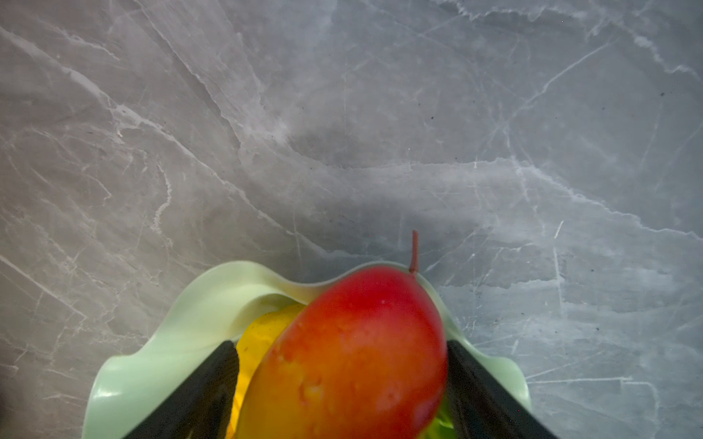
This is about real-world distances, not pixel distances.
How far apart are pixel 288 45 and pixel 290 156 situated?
59mm

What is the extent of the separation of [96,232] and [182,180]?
0.068 meters

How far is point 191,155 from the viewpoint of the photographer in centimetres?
15.1

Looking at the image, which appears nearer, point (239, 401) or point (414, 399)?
point (414, 399)

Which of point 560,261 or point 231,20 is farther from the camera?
point 560,261

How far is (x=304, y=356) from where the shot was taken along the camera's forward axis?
2.75 inches

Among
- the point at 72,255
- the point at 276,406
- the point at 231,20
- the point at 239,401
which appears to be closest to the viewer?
the point at 276,406

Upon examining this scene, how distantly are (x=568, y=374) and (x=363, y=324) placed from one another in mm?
211

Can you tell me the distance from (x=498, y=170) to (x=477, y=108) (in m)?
0.039

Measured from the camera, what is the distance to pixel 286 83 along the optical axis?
0.145 meters

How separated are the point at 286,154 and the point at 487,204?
0.435 ft

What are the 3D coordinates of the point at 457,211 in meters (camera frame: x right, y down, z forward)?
(0.069, -0.005, 0.164)

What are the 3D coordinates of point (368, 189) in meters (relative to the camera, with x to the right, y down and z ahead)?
(0.010, -0.018, 0.159)

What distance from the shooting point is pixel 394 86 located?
0.483 ft

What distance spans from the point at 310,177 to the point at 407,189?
6.2 centimetres

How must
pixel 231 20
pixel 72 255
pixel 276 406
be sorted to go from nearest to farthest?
pixel 276 406 < pixel 231 20 < pixel 72 255

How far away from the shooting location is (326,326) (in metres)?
0.074

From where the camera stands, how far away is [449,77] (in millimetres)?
147

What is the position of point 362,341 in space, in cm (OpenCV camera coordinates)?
(0.3, 3.2, 7.1)

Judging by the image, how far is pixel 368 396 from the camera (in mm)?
67

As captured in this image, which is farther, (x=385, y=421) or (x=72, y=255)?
(x=72, y=255)

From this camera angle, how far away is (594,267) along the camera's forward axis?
0.574 ft

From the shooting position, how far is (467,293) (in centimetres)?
17.6
